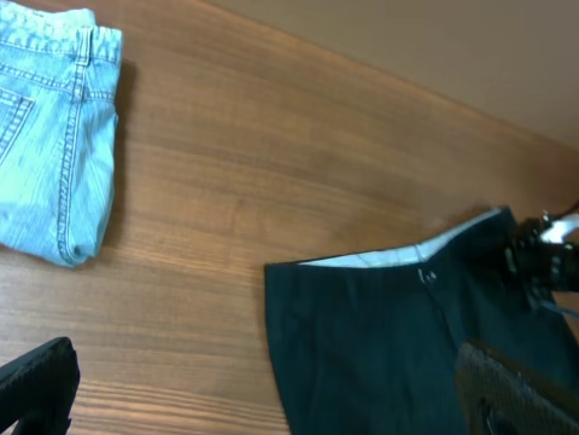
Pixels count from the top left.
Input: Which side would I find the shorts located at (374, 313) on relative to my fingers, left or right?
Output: right
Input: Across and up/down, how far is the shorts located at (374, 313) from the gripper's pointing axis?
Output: right by 0.131 meters and down by 0.251 meters
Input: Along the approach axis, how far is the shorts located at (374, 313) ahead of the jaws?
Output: 0.318 meters
